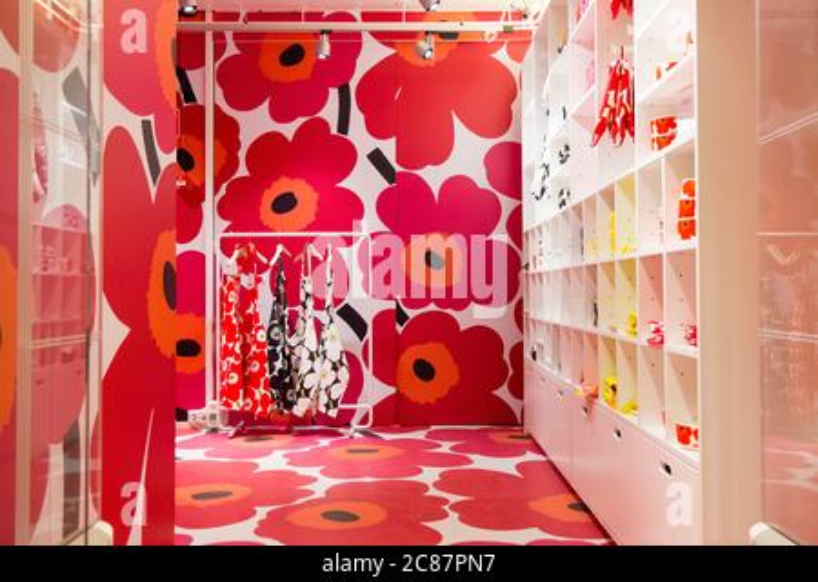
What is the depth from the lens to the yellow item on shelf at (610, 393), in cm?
296.5
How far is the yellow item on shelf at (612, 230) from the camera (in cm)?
295.9
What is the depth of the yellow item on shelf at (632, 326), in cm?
271.6
